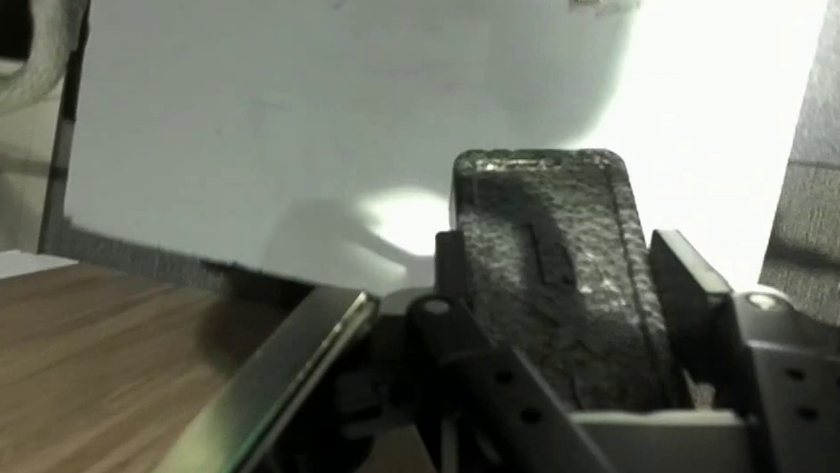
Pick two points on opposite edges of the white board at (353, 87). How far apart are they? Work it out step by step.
True size: about 30.1 cm
Edge pixels: (79, 87), (804, 87)
Apparent size = 804 - 79 = 725 px
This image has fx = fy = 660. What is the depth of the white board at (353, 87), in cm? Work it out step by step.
Distance from the camera = focal length * true size / apparent size = 660 * 30.1 / 725 = 27.4 cm
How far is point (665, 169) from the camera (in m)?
0.252
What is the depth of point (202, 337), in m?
0.968
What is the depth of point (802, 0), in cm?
24.3
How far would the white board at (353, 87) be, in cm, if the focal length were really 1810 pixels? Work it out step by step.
Distance from the camera = focal length * true size / apparent size = 1810 * 30.1 / 725 = 75.1 cm
